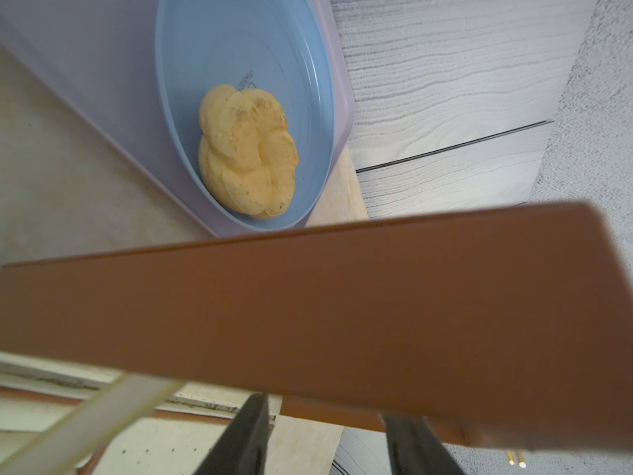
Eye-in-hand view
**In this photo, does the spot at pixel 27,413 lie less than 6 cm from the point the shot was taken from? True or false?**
false

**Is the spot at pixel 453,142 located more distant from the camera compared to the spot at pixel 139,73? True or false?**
true

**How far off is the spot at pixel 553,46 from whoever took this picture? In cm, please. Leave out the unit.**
28.4

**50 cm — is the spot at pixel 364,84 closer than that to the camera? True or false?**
true

